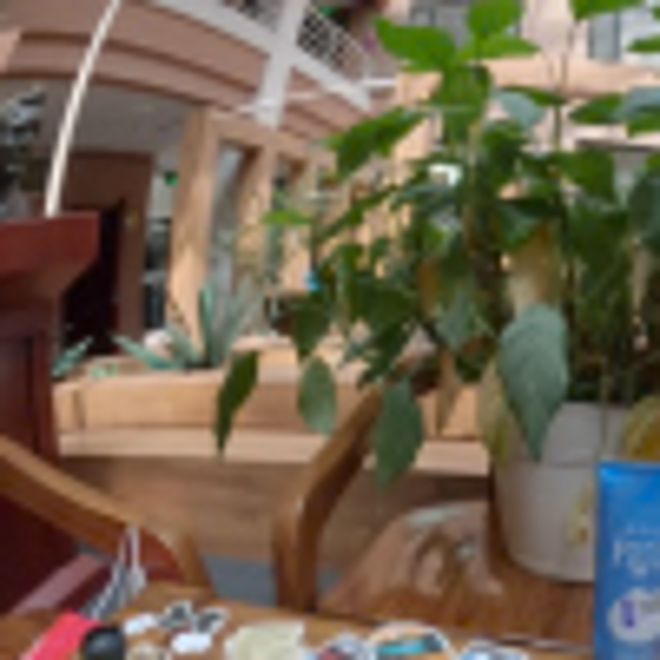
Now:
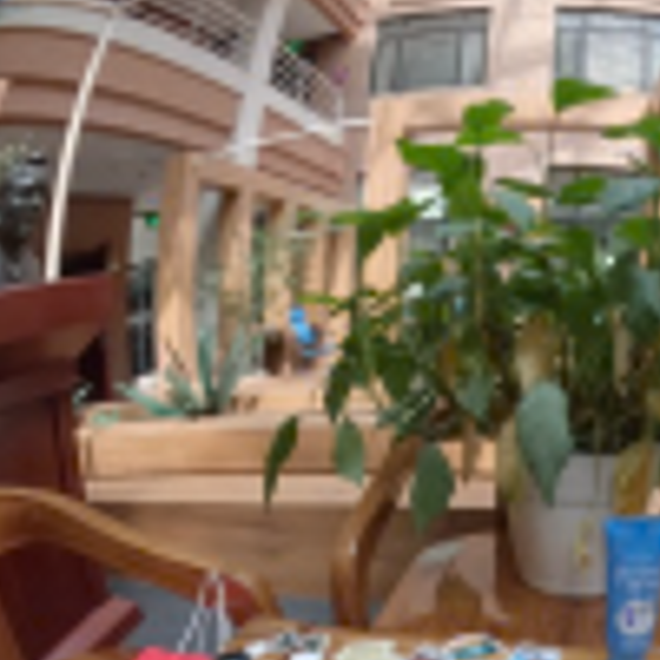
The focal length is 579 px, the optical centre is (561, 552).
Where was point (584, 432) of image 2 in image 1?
[588, 378]
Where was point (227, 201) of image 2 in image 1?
[248, 160]
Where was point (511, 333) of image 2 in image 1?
[505, 254]
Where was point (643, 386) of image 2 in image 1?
out of view
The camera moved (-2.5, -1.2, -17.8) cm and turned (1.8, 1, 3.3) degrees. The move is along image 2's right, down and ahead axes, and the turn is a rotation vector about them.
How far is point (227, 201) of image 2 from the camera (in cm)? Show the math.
Match in image 1: (248, 160)
Lens distortion: too large to triangulate
Estimated depth ~ 446.8 cm
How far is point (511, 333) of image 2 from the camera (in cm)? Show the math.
Match in image 1: (505, 254)
Lens distortion: too large to triangulate
Estimated depth ~ 86.6 cm
